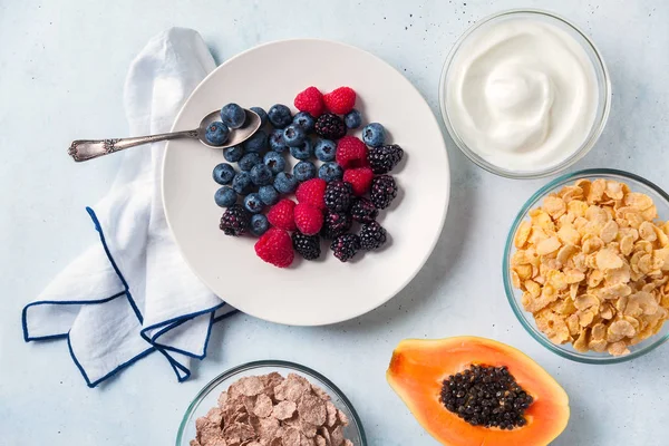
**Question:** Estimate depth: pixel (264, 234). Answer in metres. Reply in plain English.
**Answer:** The camera is 0.773 m from pixel (264, 234).

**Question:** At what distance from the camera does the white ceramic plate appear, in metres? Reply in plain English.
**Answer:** Approximately 0.784 m.

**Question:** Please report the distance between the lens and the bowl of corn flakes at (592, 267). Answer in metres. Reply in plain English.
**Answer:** I'd estimate 0.709 m.

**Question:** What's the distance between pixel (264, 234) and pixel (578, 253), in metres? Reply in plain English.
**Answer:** 0.222 m

